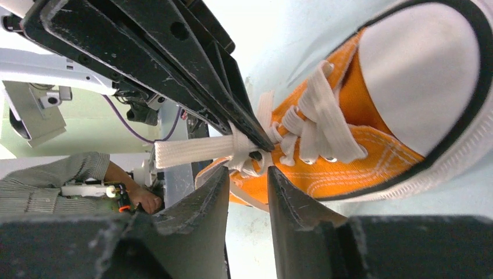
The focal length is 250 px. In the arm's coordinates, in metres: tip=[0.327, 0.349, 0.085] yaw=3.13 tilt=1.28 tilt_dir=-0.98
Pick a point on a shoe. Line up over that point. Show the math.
Shoe: pixel (381, 128)
Spot straight below the gripper: (291, 167)
Error right in the image ≈ 0.063 m
Error up in the image ≈ 0.021 m
Image right, in the arm's axes = (cos(yaw), sin(yaw)) = (cos(3.13), sin(3.13)) = (-1.000, 0.012)
Image up, in the arm's axes = (-sin(yaw), cos(yaw)) = (-0.012, -1.000)
Move = error right × image right + error up × image up = 0.063 × (-1.000, 0.012) + 0.021 × (-0.012, -1.000) = (-0.063, -0.020) m
New position = tip + move = (0.327, 0.349) + (-0.063, -0.020) = (0.264, 0.329) m
Distance to move = √((-0.063)² + (-0.020)²) = 0.066 m
Lined up already (within 0.02 m)? 0.066 ≥ 0.02, so no
